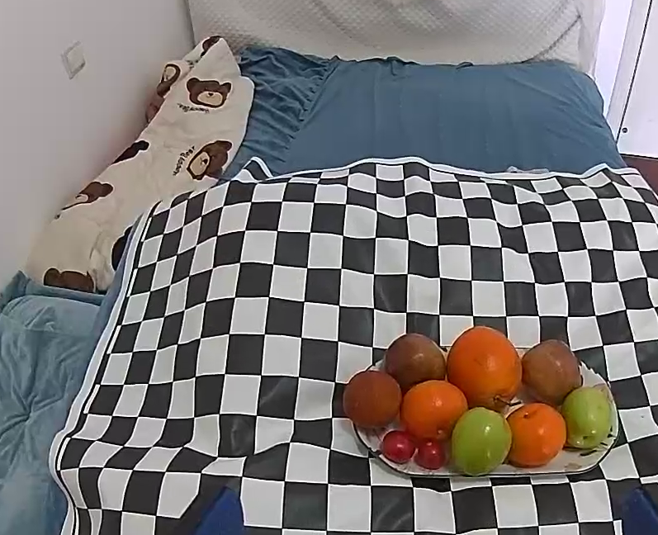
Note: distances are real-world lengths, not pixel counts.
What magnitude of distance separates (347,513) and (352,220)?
1.099 ft

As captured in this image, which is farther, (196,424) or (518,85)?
(518,85)

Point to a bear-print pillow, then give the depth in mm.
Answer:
(146,179), 1334 mm

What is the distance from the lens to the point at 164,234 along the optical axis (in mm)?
684

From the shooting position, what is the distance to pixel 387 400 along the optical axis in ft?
1.468

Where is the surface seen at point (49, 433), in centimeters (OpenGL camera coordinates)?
(-55.8, -28.8, -83.9)

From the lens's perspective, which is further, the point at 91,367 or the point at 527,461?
the point at 91,367

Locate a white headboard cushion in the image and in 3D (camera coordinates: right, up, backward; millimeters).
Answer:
(392,2), at (184, 966, -1654)

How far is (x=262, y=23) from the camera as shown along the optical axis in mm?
1788

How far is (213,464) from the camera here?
44.0 centimetres

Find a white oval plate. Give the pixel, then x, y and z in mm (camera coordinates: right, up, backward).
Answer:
(579, 466), at (236, -187, -412)

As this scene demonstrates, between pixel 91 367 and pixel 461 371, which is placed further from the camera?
pixel 91 367

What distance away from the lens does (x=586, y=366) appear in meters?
0.504

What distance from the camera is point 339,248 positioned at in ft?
1.921

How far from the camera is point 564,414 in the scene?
435 millimetres

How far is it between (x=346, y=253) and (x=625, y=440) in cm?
36.9

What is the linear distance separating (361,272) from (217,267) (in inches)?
6.59

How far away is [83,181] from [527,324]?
127.7 centimetres

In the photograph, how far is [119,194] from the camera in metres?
1.266

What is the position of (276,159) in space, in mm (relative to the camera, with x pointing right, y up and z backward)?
(-153, 305, -1414)

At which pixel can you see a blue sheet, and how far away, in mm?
(450, 121), 1436 mm
